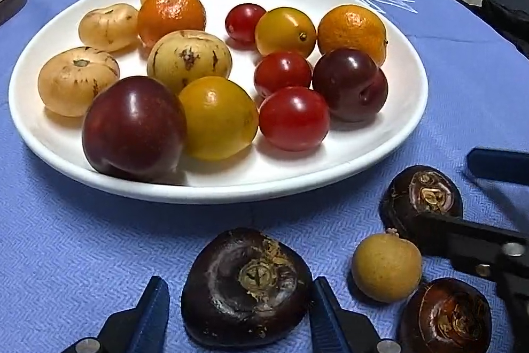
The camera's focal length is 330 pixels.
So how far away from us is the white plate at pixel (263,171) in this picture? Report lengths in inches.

5.9

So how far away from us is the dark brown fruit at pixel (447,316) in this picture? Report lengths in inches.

3.9

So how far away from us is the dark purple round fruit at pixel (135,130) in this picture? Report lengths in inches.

4.0

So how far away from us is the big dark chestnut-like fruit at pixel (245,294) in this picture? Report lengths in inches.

4.2

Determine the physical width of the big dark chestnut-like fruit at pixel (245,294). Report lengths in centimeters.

4.4

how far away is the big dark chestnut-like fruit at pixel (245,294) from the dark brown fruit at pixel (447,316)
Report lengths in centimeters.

7.7

